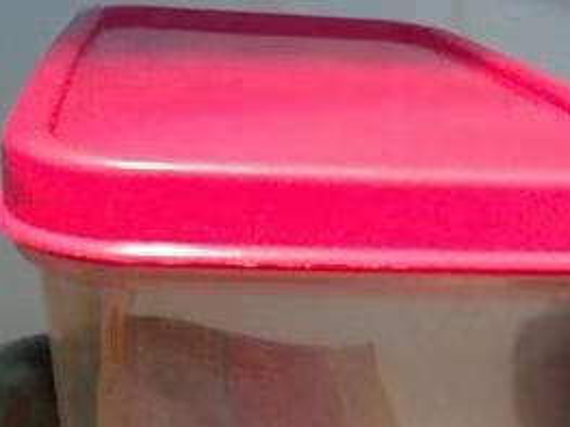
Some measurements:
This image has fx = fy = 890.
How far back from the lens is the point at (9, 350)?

about 8.6 centimetres

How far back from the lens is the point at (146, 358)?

about 7.2 centimetres

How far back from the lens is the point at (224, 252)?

about 6.6 centimetres

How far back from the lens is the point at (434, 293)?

about 7.2 centimetres

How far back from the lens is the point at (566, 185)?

about 6.9 centimetres

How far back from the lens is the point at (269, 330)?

about 7.2 centimetres

